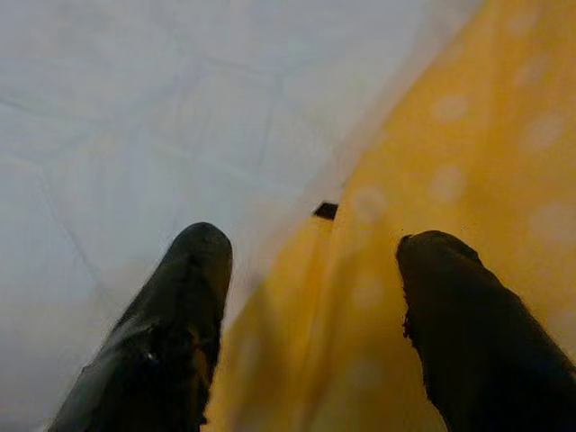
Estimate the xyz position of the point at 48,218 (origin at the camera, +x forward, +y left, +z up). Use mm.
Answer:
(143, 94, -1)

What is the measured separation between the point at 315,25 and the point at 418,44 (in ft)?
0.164

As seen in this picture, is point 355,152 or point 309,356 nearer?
point 309,356

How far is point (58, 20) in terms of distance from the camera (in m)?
0.187

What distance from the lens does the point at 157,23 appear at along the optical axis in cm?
18.4

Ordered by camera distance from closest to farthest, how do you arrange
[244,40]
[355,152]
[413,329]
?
[413,329] < [355,152] < [244,40]

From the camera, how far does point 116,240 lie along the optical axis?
14.0 centimetres

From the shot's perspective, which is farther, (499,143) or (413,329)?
(499,143)

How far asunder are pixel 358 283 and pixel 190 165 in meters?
0.082

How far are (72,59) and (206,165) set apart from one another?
0.307 ft

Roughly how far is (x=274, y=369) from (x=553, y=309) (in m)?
0.080

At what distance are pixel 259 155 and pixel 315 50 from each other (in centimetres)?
6.3

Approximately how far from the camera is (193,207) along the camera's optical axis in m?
0.142

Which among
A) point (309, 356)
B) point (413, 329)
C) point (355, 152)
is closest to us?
point (413, 329)

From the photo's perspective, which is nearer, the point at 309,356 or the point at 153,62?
the point at 309,356

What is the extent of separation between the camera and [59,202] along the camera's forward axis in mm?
145

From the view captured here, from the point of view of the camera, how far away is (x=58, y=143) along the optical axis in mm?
156

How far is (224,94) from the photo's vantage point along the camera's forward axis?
0.535ft

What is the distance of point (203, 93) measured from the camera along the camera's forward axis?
0.537ft

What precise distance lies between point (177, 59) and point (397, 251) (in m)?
0.138

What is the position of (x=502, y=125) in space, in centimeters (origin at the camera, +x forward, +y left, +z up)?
(12.8, -7.6, 3.1)

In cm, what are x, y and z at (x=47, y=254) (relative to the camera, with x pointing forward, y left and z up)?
(14.0, 9.2, -1.5)

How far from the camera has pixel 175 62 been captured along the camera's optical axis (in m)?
0.172
